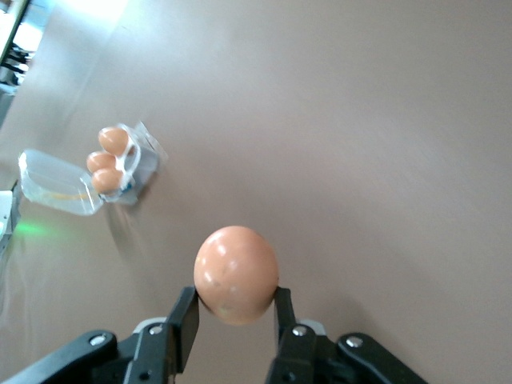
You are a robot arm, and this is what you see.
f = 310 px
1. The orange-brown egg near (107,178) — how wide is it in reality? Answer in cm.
4.0 cm
